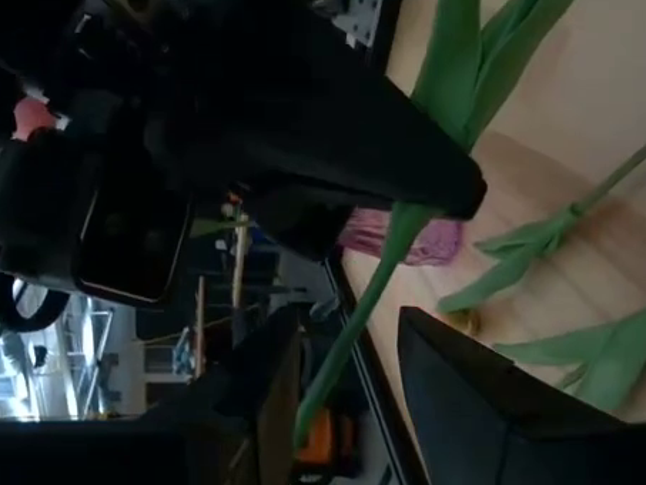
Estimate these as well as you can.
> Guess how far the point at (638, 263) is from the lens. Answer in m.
~0.211 meters.
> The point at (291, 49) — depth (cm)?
~12.3 centimeters.
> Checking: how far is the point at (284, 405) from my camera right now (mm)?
~78 millimeters.
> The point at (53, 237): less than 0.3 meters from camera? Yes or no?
Yes.
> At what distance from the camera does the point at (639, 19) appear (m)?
~0.215 meters.
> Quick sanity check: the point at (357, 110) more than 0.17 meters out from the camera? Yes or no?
No.
